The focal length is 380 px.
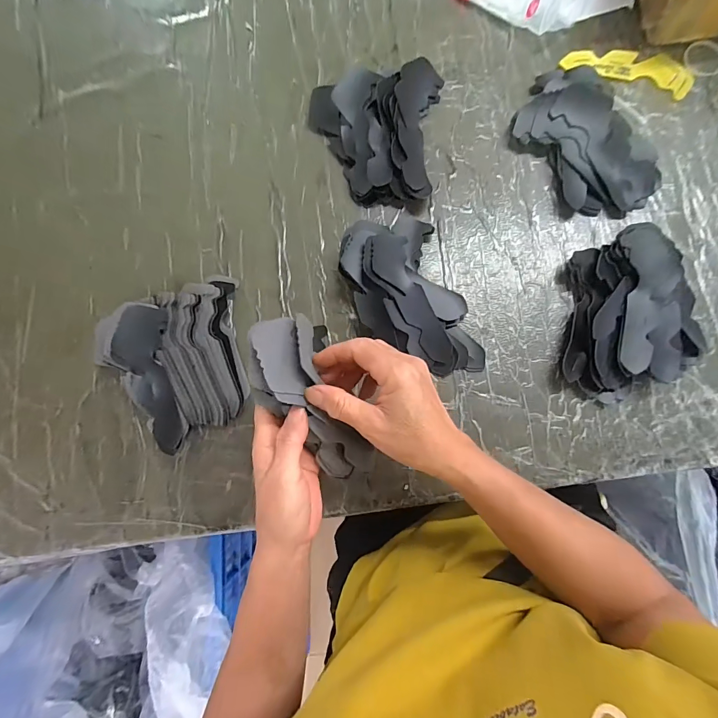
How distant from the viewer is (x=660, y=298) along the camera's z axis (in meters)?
0.36

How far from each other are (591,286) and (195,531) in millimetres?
481

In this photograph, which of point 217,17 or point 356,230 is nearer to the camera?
point 356,230

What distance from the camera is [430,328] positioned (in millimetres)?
386

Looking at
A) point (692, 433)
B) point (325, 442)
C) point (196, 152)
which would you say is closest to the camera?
point (325, 442)

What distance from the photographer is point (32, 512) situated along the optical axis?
1.313 ft

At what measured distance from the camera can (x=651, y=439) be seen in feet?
1.18

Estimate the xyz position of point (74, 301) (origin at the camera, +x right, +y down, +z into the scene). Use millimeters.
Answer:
(-316, -63, 442)

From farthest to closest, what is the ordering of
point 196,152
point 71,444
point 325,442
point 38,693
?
point 38,693, point 196,152, point 71,444, point 325,442

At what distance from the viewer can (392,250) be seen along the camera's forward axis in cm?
39.0

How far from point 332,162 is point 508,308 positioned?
0.26m

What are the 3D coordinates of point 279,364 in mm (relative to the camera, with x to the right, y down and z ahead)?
(-59, 5, 288)

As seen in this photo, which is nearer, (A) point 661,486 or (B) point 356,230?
(B) point 356,230

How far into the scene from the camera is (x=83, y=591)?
663 mm

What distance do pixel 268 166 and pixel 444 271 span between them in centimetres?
24.1

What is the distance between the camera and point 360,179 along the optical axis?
16.82 inches

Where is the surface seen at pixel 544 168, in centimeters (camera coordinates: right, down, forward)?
(21.3, -21.7, 42.9)

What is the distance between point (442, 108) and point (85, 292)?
46.0cm

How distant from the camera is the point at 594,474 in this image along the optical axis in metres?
0.36

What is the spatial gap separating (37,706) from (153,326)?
586 millimetres

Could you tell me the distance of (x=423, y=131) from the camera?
1.466 ft

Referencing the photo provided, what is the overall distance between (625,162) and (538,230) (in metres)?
0.11

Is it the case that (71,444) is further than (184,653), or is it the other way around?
(184,653)
